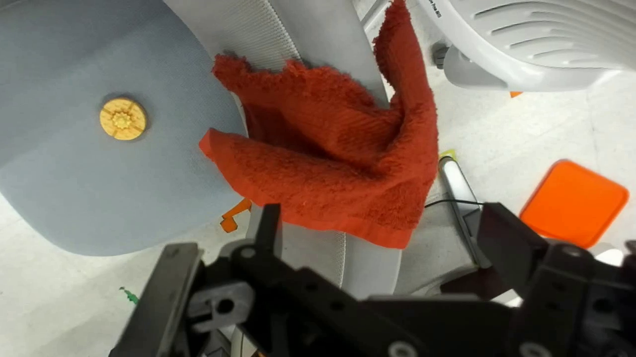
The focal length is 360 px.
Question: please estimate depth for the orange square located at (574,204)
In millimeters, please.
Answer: 1369 mm

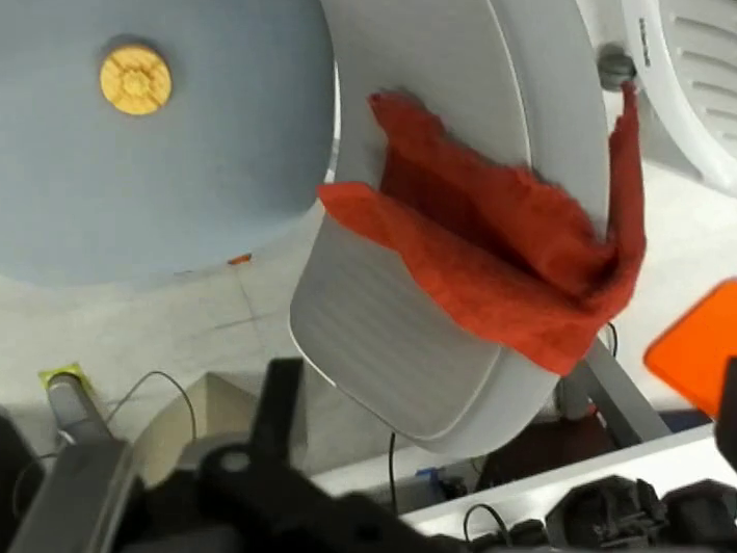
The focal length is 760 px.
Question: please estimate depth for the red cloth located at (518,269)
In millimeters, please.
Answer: 529 mm

